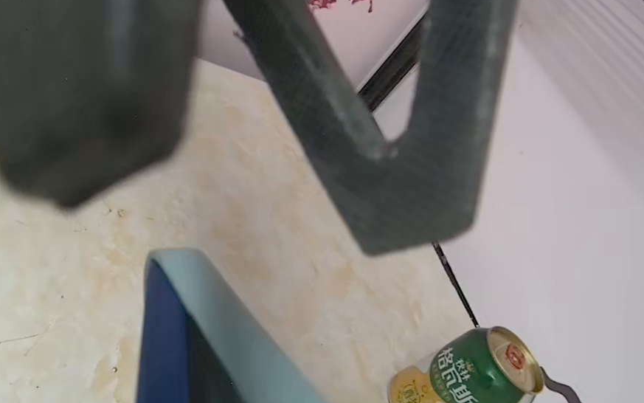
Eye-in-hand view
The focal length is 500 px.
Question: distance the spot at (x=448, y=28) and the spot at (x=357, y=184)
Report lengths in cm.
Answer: 2.3

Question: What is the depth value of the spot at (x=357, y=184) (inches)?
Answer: 3.2

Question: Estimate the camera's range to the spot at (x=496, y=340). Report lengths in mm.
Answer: 466

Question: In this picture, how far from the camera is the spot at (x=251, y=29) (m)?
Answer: 0.096

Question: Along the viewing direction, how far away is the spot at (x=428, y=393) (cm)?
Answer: 47.4

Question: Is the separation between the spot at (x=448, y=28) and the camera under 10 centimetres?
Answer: yes

